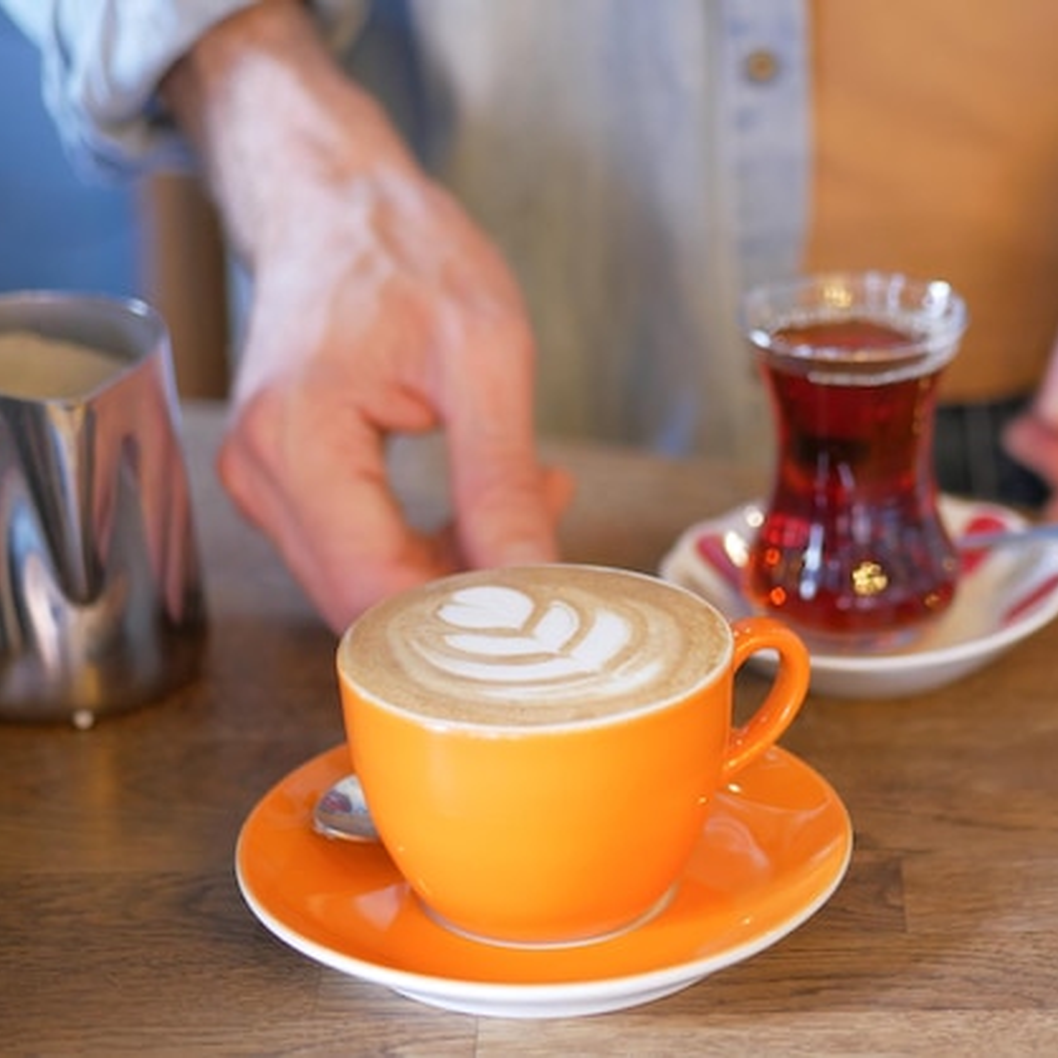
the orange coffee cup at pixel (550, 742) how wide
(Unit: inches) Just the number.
4.1

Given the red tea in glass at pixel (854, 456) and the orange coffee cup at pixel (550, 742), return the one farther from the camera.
red tea in glass

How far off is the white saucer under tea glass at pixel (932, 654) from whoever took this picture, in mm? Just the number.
900

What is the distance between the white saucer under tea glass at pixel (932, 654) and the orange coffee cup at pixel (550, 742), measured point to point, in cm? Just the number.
18.5

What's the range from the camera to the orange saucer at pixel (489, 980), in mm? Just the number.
757

